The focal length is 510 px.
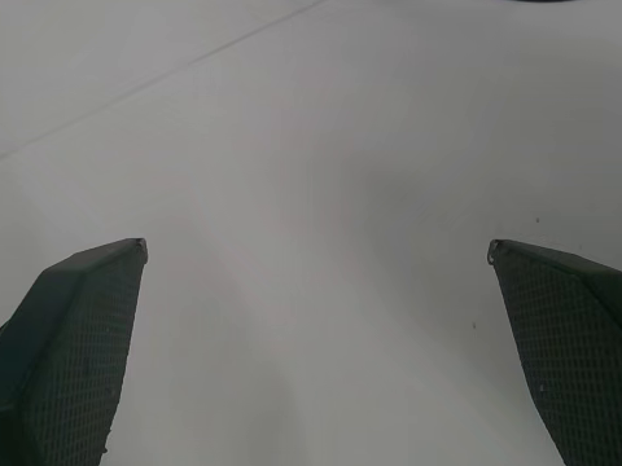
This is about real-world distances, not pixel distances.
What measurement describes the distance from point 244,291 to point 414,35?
0.614ft

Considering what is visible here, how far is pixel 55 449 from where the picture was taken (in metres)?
0.061

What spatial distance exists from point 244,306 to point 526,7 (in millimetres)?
240

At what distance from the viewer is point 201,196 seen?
0.867 ft

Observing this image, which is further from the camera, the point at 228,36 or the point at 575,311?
the point at 228,36

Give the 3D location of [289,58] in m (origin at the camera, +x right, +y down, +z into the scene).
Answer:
(-0.013, -0.107, 0.310)

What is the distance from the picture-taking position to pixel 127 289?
8.9 cm

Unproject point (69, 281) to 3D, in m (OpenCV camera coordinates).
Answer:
(-0.034, 0.007, 0.070)

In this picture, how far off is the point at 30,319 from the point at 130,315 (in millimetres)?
27

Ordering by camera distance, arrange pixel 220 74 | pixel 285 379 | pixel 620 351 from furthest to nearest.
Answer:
1. pixel 220 74
2. pixel 285 379
3. pixel 620 351

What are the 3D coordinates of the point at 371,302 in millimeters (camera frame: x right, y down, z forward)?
(25, 29, 215)

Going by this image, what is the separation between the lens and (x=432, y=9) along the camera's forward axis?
313 mm

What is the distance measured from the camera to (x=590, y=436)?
76 mm

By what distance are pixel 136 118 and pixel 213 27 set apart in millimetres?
86

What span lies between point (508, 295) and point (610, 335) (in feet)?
0.091

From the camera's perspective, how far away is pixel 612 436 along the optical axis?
0.071m

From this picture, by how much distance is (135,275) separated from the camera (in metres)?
0.094

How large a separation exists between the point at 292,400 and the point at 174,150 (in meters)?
0.158

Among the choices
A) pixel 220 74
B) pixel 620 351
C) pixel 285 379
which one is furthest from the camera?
pixel 220 74

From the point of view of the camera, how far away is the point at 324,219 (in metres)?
0.245

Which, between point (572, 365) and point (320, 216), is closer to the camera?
point (572, 365)

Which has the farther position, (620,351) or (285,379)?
(285,379)

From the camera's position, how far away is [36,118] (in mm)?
315
